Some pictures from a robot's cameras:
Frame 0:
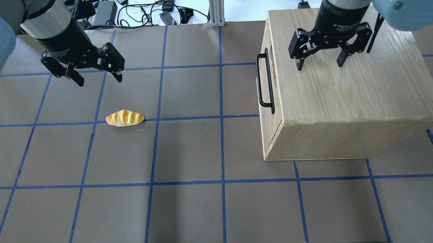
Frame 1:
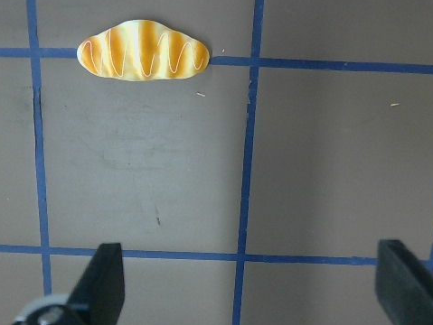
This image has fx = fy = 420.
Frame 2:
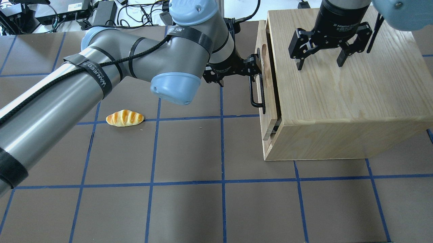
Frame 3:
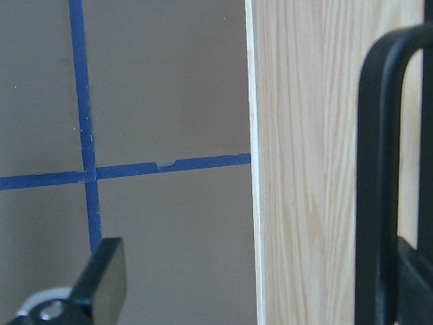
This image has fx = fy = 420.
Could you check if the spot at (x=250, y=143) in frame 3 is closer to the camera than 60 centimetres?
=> yep
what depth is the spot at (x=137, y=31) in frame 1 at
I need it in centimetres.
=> The spot at (x=137, y=31) in frame 1 has a depth from the camera of 42 centimetres.
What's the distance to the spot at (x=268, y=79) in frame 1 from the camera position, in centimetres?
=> The depth of the spot at (x=268, y=79) in frame 1 is 46 centimetres.
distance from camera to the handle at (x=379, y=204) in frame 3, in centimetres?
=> Seen from the camera, the handle at (x=379, y=204) in frame 3 lies at a depth of 13 centimetres.
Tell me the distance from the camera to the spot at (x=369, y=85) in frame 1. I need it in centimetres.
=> The image puts the spot at (x=369, y=85) in frame 1 at a depth of 46 centimetres.
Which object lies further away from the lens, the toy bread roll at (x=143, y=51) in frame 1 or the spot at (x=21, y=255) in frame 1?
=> In terms of distance to the camera, between the toy bread roll at (x=143, y=51) in frame 1 and the spot at (x=21, y=255) in frame 1 the larger belongs to the spot at (x=21, y=255) in frame 1.
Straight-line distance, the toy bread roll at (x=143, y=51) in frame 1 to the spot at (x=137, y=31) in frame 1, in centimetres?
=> The Euclidean distance from the toy bread roll at (x=143, y=51) in frame 1 to the spot at (x=137, y=31) in frame 1 measures 2 centimetres.
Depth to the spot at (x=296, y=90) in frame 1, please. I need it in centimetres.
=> The distance between the camera and the spot at (x=296, y=90) in frame 1 comes out to 46 centimetres.
